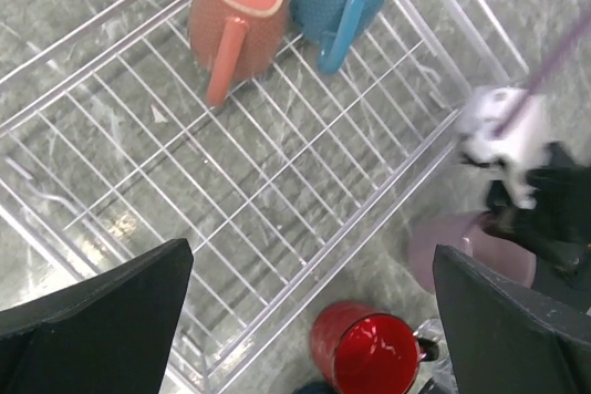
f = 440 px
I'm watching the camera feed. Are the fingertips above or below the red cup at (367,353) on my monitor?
Above
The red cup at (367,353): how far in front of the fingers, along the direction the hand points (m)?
Around 0.09 m
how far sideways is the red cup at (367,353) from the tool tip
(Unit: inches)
Right: 2 in
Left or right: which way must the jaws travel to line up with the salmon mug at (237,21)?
Left
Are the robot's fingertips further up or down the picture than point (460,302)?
Up
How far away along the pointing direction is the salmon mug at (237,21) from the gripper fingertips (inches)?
Around 8 in
